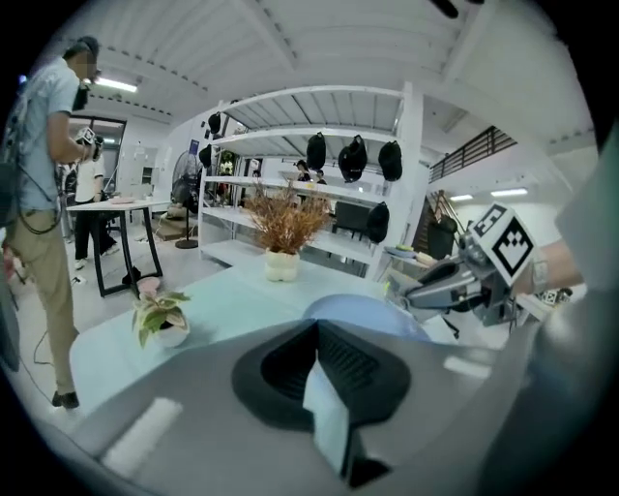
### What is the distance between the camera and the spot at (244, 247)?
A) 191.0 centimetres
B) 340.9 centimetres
A) 191.0 centimetres

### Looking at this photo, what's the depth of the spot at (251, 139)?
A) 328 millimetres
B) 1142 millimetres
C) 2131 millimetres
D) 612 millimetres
B) 1142 millimetres

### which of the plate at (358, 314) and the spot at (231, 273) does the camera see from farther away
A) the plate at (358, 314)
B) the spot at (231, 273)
B) the spot at (231, 273)

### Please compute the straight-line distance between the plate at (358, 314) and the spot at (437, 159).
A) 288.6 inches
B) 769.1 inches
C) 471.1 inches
A) 288.6 inches

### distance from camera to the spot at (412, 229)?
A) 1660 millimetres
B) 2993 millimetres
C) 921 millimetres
B) 2993 millimetres

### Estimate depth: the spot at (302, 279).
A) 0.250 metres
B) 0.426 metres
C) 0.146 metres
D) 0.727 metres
B) 0.426 metres

